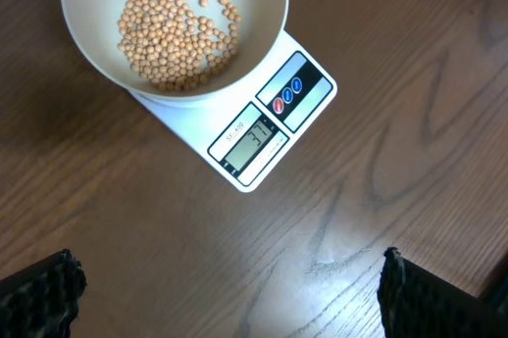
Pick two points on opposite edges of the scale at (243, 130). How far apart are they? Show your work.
Real span ~ 15.0 cm
Opposite edges: (190, 145), (288, 35)
Span in pixels = sqrt((288 - 190)**2 + (145 - 35)**2) = 147 px
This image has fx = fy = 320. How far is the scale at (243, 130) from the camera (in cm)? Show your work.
Depth = focal length * real span / span in pixels = 320 * 15.0 / 147 = 32.7 cm
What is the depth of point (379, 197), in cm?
34.3
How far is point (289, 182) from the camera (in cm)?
33.5
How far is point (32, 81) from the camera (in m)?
0.32
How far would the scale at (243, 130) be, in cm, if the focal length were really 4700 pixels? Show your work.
Depth = focal length * real span / span in pixels = 4700 * 15.0 / 147 = 479.6 cm
